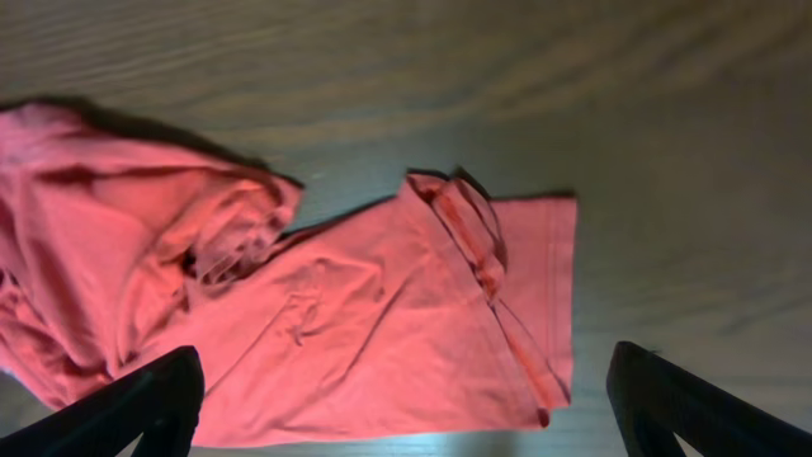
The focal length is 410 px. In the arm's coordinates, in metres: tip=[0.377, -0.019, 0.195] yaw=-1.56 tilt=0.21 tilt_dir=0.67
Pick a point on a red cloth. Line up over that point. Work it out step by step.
Red cloth: pixel (373, 325)
Where the gripper would land: (441, 204)
Offset right in the picture ≈ -0.050 m
Offset up in the picture ≈ -0.100 m
Picture right, in the arm's axes = (cos(yaw), sin(yaw)) = (cos(-1.56), sin(-1.56)) = (0.011, -1.000)
Picture up, in the arm's axes = (-sin(yaw), cos(yaw)) = (1.000, 0.011)
Move = offset right × picture right + offset up × picture up = -0.050 × (0.011, -1.000) + (-0.100) × (1.000, 0.011) = (-0.101, 0.049) m
New position = tip + move = (0.377, -0.019) + (-0.101, 0.049) = (0.276, 0.030) m
Length of the move = √((-0.101)² + 0.049²) = 0.112 m
Already lined up (within 0.02 m)? 0.112 ≥ 0.02, so no
